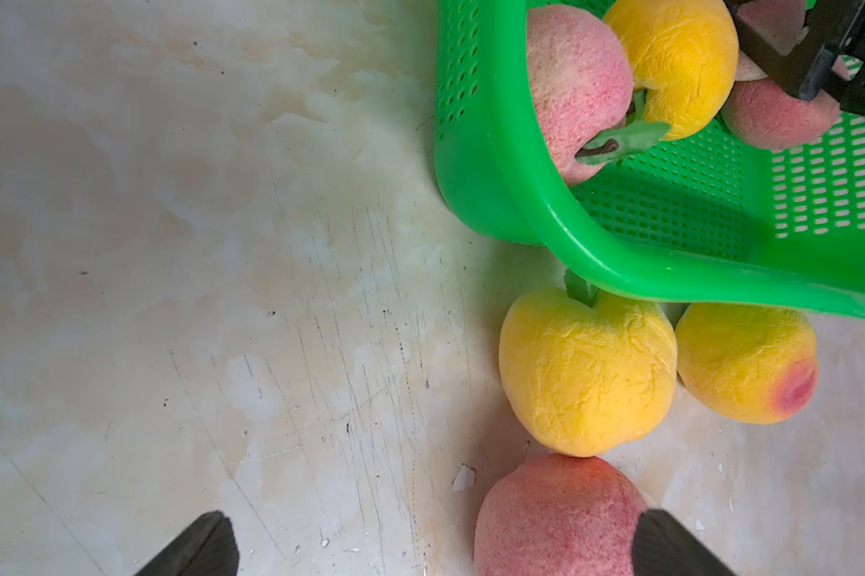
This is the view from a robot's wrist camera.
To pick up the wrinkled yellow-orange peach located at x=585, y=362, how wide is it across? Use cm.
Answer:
7.0 cm
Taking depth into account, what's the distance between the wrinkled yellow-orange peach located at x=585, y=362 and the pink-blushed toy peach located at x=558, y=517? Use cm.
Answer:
5.6 cm
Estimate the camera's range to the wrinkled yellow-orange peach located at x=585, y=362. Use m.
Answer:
0.178 m
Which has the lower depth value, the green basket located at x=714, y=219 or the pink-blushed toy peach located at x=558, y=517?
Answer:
The pink-blushed toy peach
